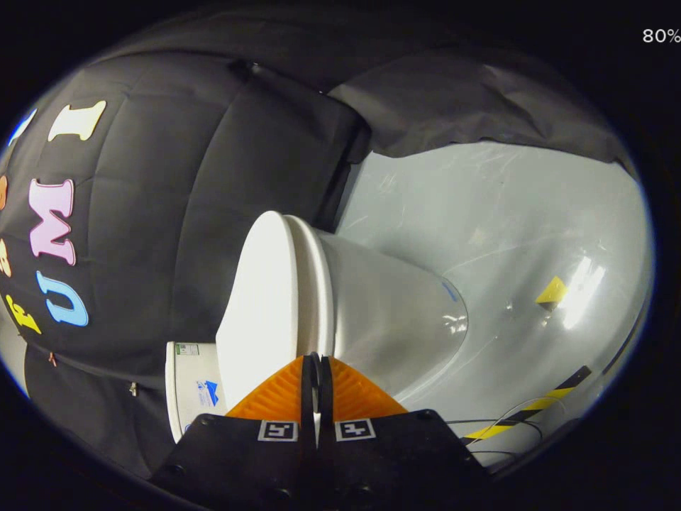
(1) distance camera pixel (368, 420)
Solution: 6.4 cm
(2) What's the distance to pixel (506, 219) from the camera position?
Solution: 40.8 cm
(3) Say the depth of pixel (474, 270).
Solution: 45.4 cm
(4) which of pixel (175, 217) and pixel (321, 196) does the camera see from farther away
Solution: Pixel (321, 196)
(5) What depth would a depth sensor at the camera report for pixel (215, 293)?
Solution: 77.4 cm
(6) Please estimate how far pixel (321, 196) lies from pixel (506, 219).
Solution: 59.9 cm
